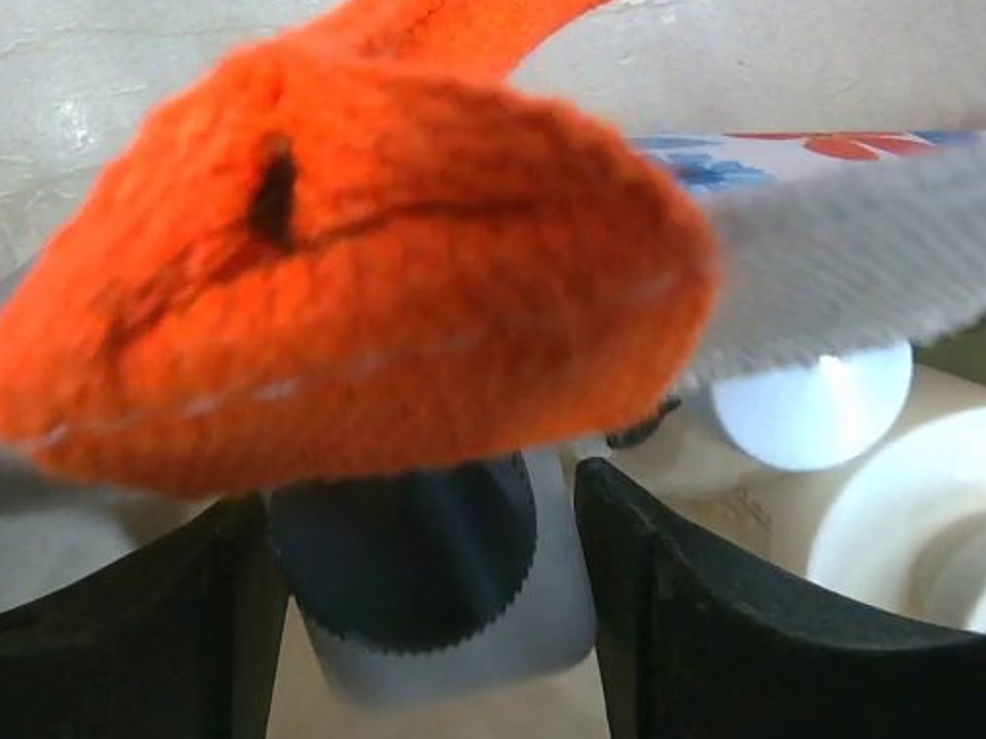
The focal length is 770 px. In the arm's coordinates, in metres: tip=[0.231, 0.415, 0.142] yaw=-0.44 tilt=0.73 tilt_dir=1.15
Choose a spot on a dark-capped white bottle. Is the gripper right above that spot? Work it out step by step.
Dark-capped white bottle: at (428, 594)
Going straight down, the gripper lands at: (434, 470)
Gap right in the image ≈ 0.000 m
Gap up in the image ≈ -0.003 m
Image right, in the arm's axes = (cos(yaw), sin(yaw)) = (cos(-0.44), sin(-0.44)) = (0.905, -0.426)
Image up, in the arm's axes = (-sin(yaw), cos(yaw)) = (0.426, 0.905)
Move = gap right × image right + gap up × image up = 0.000 × (0.905, -0.426) + (-0.003) × (0.426, 0.905) = (-0.001, -0.003) m
Target = tip + move = (0.231, 0.415) + (-0.001, -0.003) = (0.230, 0.412) m
Length of the move = √((-0.001)² + (-0.003)²) = 0.003 m
Lined up (within 0.02 m)? 0.003 < 0.02, so yes
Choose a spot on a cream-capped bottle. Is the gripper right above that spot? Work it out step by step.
Cream-capped bottle: at (924, 516)
Going straight down, the gripper lands at: (434, 470)
Gap right in the image ≈ 0.091 m
Gap up in the image ≈ -0.006 m
Image right, in the arm's axes = (cos(yaw), sin(yaw)) = (cos(-0.44), sin(-0.44)) = (0.905, -0.426)
Image up, in the arm's axes = (-sin(yaw), cos(yaw)) = (0.426, 0.905)
Move = gap right × image right + gap up × image up = 0.091 × (0.905, -0.426) + (-0.006) × (0.426, 0.905) = (0.080, -0.044) m
Target = tip + move = (0.231, 0.415) + (0.080, -0.044) = (0.311, 0.371) m
Length of the move = √(0.080² + (-0.044)²) = 0.091 m
Lined up (within 0.02 m)? 0.091 ≥ 0.02, so no
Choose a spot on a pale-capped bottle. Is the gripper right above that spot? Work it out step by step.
Pale-capped bottle: at (813, 403)
Going straight down, the gripper lands at: (434, 470)
Gap right in the image ≈ 0.054 m
Gap up in the image ≈ 0.021 m
Image right, in the arm's axes = (cos(yaw), sin(yaw)) = (cos(-0.44), sin(-0.44)) = (0.905, -0.426)
Image up, in the arm's axes = (-sin(yaw), cos(yaw)) = (0.426, 0.905)
Move = gap right × image right + gap up × image up = 0.054 × (0.905, -0.426) + 0.021 × (0.426, 0.905) = (0.058, -0.004) m
Target = tip + move = (0.231, 0.415) + (0.058, -0.004) = (0.289, 0.411) m
Length of the move = √(0.058² + (-0.004)²) = 0.058 m
Lined up (within 0.02 m)? 0.058 ≥ 0.02, so no
